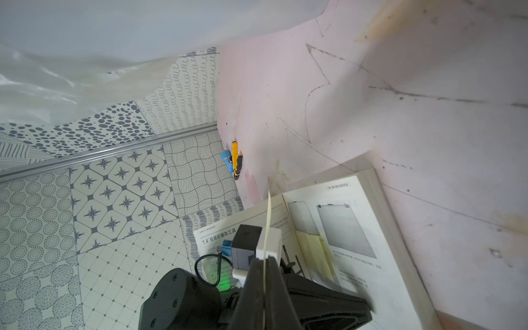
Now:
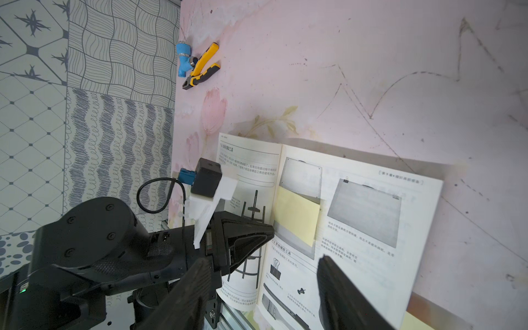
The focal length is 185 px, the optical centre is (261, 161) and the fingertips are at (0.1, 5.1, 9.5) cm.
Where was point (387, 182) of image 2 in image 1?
[335, 194]
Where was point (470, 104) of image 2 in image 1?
[345, 95]
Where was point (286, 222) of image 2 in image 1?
[314, 264]
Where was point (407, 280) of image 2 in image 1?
[404, 293]
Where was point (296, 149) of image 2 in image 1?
[288, 193]
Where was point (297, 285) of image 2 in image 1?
out of view
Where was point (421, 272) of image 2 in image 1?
[426, 279]
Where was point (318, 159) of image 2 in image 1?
[300, 195]
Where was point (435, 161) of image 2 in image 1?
[359, 153]
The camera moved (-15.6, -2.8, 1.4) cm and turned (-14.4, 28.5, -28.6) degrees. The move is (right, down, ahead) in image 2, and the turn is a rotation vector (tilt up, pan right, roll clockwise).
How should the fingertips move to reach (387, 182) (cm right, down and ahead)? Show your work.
In image 1: (335, 194)
Lens distortion: small
With the camera's turn undone = (335, 194) rotated by (14.4, -28.5, 28.6) degrees = (230, 155)
Parallax in x = 230 − 387 = -157 px
Pixels from centre = 230 − 261 = -31 px
Depth = (focal length × move right − pixels from centre × move ahead) ÷ parallax = (185 × (-15.6) − (-31) × 1.4) ÷ (-157) = (-2886 − (-43.4)) ÷ (-157) = -2842.6 ÷ (-157) = 18.1 cm
Right of the camera ≈ 12.3 cm
Down from the camera ≈ 1.9 cm
From the fingertips = (right, down, depth) − fingertips = (12.3, 1.9, 18.1) − (0.1, 5.1, 9.5) = (12.2, -3.2, 8.6) cm
Between the fingers? no
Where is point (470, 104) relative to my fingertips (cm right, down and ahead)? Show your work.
In image 1: (345, 95)
Lens distortion: small
With the camera's turn undone = (345, 95) rotated by (14.4, -28.5, 28.6) degrees = (285, 78)
Parallax in x = 285 − 470 = -185 px
Pixels from centre = 285 − 261 = 24 px
Depth = (focal length × move right − pixels from centre × move ahead) ÷ parallax = (185 × (-15.6) − 24 × 1.4) ÷ (-185) = (-2886 − 33.6) ÷ (-185) = -2919.6 ÷ (-185) = 15.8 cm
Right of the camera ≈ 17.9 cm
Down from the camera ≈ -4.6 cm
From the fingertips = (right, down, depth) − fingertips = (17.9, -4.6, 15.8) − (0.1, 5.1, 9.5) = (17.8, -9.7, 6.3) cm
Between the fingers? no
